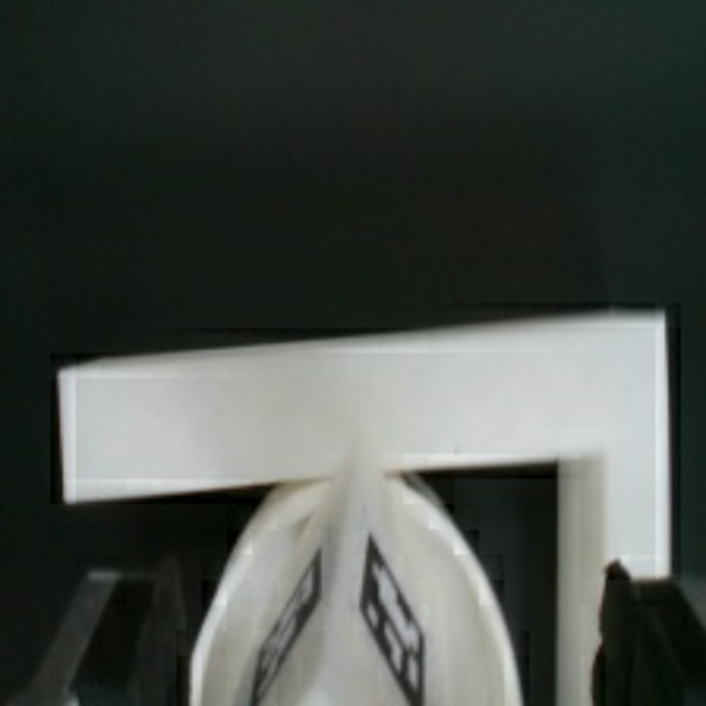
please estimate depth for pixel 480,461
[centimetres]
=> 14.5 centimetres
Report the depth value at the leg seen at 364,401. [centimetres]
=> 14.1 centimetres
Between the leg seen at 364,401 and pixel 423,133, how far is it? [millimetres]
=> 61 millimetres
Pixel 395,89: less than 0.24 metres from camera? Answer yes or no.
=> yes
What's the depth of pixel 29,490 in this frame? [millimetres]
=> 163 millimetres
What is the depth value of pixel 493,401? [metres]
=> 0.144 metres
